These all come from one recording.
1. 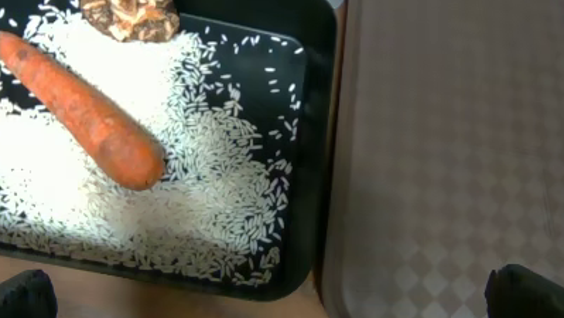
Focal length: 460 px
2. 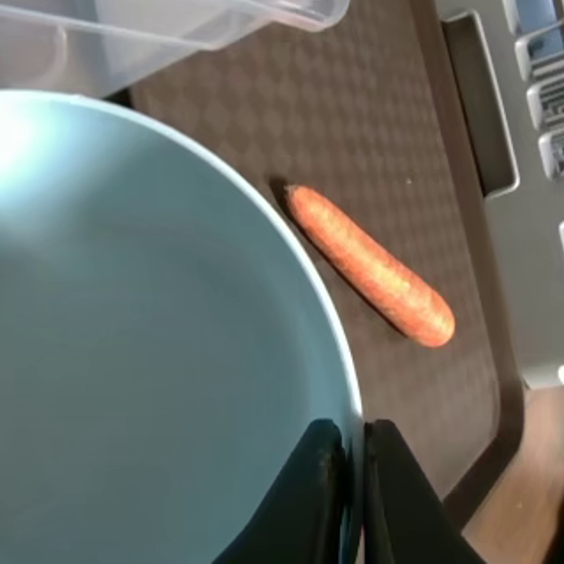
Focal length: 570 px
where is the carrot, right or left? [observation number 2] Right
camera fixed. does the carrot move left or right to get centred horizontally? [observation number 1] Right
